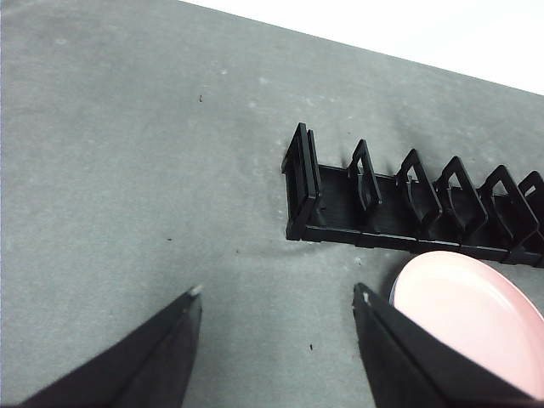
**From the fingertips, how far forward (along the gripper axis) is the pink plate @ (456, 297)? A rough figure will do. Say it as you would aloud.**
twenty-eight centimetres

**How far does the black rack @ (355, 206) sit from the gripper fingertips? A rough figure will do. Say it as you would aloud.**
thirty-eight centimetres

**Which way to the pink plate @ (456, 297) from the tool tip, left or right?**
right

